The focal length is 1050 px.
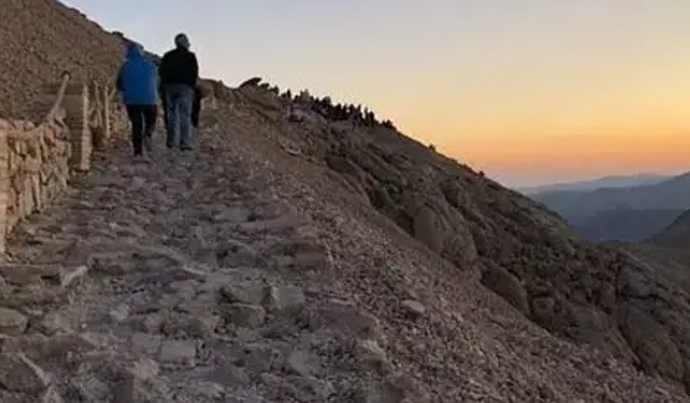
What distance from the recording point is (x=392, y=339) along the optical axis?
6858 mm

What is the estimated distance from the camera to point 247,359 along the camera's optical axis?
20.7ft

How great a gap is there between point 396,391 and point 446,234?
12084 mm

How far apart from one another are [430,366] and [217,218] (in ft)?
11.6

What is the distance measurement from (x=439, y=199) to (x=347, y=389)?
14273 millimetres

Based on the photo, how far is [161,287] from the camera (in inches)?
296

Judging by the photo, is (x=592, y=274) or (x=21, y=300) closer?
(x=21, y=300)

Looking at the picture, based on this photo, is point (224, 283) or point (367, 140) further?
point (367, 140)

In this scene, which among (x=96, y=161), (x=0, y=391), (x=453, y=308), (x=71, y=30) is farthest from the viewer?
(x=71, y=30)

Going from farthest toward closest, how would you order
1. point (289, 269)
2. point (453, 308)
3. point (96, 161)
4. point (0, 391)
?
1. point (96, 161)
2. point (453, 308)
3. point (289, 269)
4. point (0, 391)

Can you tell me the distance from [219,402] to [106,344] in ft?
3.07

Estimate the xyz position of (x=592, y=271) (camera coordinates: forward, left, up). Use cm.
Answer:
(2009, -470, -133)

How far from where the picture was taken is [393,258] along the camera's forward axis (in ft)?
33.8

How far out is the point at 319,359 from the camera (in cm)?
636

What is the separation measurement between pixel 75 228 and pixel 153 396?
3.63 m

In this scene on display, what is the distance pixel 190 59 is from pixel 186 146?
116cm

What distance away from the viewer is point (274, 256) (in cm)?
822

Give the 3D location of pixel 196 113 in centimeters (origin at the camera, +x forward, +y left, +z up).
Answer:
(1544, 219, 129)

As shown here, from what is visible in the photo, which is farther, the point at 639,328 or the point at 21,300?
the point at 639,328

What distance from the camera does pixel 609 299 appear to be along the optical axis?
1920cm

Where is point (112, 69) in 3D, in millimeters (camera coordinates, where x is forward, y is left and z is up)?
(21328, 4751, 2690)

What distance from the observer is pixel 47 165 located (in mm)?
10121

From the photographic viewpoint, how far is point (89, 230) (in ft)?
29.2
